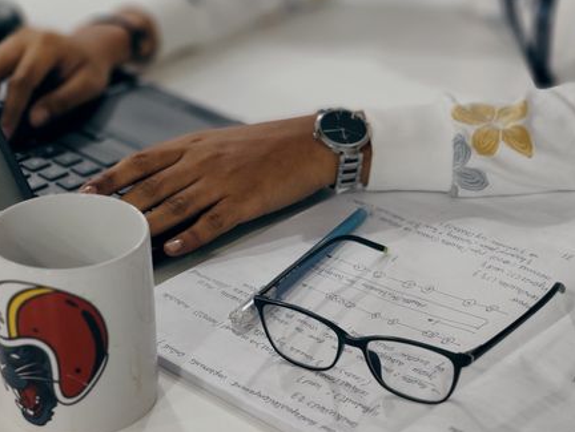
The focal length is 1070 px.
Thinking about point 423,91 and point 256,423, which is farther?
point 423,91

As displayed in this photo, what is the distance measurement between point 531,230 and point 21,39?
497mm

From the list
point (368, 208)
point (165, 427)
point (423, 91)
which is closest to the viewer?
point (165, 427)

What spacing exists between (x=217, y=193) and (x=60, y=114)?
0.23 metres

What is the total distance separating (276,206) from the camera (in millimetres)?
819

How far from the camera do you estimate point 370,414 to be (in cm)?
62

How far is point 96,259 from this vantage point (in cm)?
65

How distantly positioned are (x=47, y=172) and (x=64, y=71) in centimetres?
17

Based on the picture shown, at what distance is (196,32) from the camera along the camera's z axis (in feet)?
3.81

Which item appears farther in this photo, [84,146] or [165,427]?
[84,146]

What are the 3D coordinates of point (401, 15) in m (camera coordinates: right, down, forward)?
(0.13, -0.23, 1.27)

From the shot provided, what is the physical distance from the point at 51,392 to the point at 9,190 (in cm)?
17

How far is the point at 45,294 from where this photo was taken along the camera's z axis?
564 mm

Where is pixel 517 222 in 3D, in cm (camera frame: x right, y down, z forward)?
(17, 1, 81)

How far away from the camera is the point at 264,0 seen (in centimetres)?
125

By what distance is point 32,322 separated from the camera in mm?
572

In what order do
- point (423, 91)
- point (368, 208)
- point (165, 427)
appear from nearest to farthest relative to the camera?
1. point (165, 427)
2. point (368, 208)
3. point (423, 91)

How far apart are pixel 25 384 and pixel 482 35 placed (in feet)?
2.56

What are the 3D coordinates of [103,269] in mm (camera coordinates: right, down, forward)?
(-97, 28, 563)

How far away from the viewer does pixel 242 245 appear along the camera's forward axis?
2.59 feet

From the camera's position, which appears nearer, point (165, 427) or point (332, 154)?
point (165, 427)

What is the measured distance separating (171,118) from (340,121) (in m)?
0.18

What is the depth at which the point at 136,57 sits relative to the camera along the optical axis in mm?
1104
